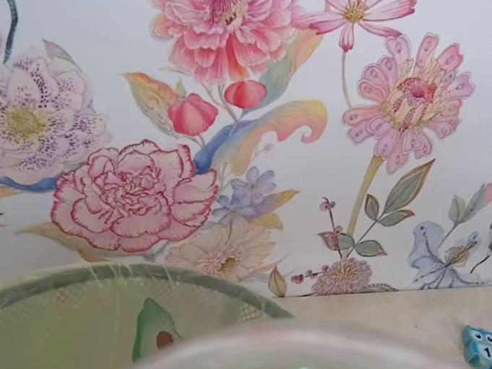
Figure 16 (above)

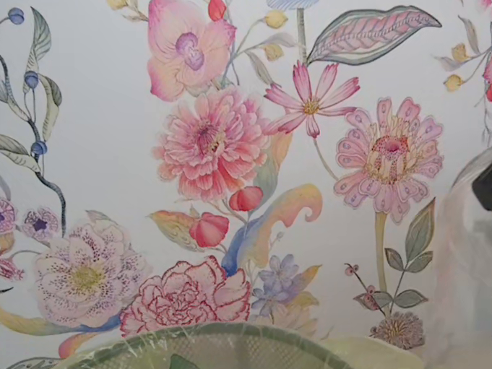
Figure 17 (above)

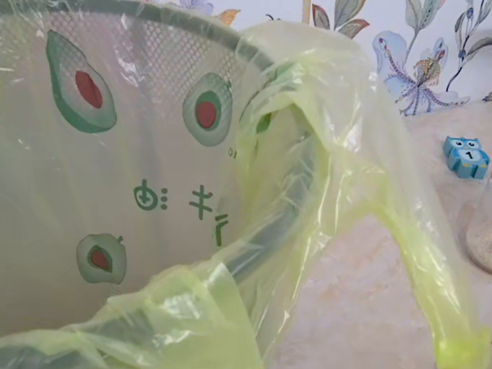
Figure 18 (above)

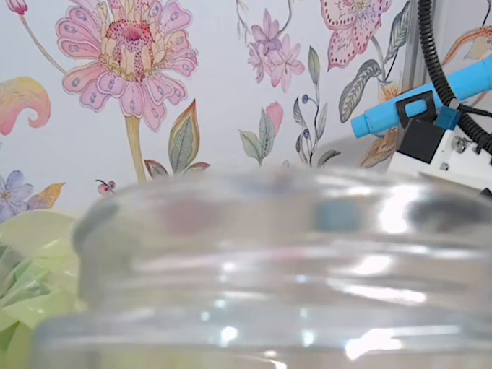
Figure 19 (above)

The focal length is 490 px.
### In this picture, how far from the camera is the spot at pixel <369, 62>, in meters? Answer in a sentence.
The camera depth at the spot at pixel <369, 62> is 0.784m.

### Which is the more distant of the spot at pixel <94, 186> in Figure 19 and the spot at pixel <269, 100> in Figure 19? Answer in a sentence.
Between the spot at pixel <94, 186> in Figure 19 and the spot at pixel <269, 100> in Figure 19, the object deeper in the scene is the spot at pixel <269, 100> in Figure 19.

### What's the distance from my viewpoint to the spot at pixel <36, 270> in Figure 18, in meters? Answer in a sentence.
The z-distance from the camera to the spot at pixel <36, 270> in Figure 18 is 0.354m.

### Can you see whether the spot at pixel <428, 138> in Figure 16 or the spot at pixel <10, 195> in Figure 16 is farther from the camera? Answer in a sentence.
Comparing how far the spot at pixel <428, 138> in Figure 16 and the spot at pixel <10, 195> in Figure 16 are from the camera, the farther is the spot at pixel <428, 138> in Figure 16.

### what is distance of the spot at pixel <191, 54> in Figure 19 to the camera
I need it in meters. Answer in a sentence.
The camera is separated from the spot at pixel <191, 54> in Figure 19 by 0.600m.

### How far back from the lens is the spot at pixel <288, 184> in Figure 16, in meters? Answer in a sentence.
The distance from the camera to the spot at pixel <288, 184> in Figure 16 is 0.549m.

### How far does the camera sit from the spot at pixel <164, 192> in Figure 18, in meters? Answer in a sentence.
The spot at pixel <164, 192> in Figure 18 is at a depth of 0.337m.

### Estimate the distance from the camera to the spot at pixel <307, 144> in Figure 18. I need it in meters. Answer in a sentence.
Looking through the camera, the spot at pixel <307, 144> in Figure 18 is about 0.210m away.

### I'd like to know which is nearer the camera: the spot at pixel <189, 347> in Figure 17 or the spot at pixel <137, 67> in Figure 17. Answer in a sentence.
From the camera's viewpoint, the closer of the spot at pixel <189, 347> in Figure 17 and the spot at pixel <137, 67> in Figure 17 is the spot at pixel <189, 347> in Figure 17.

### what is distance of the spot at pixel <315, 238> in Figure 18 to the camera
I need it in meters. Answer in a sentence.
Measured from the camera, the spot at pixel <315, 238> in Figure 18 is 0.207m away.

